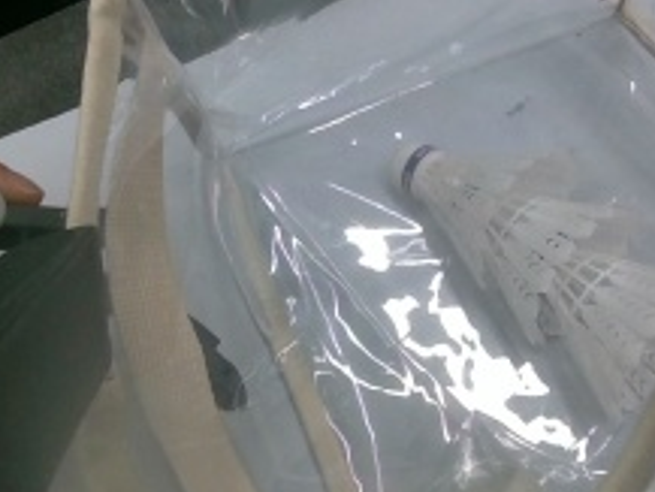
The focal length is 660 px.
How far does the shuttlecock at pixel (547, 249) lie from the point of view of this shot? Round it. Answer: 29 cm
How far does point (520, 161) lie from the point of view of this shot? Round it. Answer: 32 cm
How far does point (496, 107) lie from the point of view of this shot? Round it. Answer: 34 cm
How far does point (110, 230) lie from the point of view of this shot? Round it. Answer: 18 cm
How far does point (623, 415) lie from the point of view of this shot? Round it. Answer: 26 cm
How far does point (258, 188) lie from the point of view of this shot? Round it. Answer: 33 cm
